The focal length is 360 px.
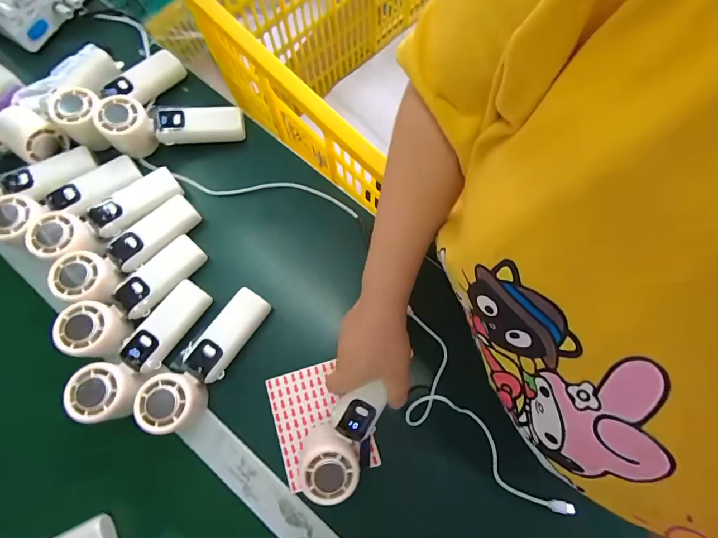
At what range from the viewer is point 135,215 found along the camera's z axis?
0.435 meters

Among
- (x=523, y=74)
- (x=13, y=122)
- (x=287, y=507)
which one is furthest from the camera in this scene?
(x=13, y=122)

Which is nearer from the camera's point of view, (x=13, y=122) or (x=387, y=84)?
(x=13, y=122)

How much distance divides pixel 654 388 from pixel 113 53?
27.89 inches

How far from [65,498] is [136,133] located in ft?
1.414

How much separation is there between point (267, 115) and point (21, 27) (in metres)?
0.319

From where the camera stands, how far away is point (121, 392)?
0.371m

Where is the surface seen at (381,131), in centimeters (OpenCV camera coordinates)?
(5.4, -32.8, 86.9)

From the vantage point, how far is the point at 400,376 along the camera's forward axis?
33.7 centimetres

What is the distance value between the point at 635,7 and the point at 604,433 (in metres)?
0.181

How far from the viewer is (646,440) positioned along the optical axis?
16.4 cm

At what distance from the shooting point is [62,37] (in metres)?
0.514

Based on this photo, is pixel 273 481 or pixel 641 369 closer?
pixel 641 369

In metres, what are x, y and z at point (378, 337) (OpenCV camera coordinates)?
(0.018, 0.062, 0.332)

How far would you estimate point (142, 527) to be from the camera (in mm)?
403

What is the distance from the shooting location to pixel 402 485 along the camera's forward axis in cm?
53.7

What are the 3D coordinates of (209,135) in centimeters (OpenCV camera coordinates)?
(-19.1, -17.0, 46.5)

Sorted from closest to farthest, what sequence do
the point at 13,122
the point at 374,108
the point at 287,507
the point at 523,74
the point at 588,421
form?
the point at 523,74
the point at 588,421
the point at 287,507
the point at 13,122
the point at 374,108

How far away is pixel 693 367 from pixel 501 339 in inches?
3.41

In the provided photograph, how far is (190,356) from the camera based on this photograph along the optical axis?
0.388 m

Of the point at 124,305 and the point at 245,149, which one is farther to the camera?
the point at 245,149

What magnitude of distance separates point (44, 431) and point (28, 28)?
0.519 metres

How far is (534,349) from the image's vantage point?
0.688ft
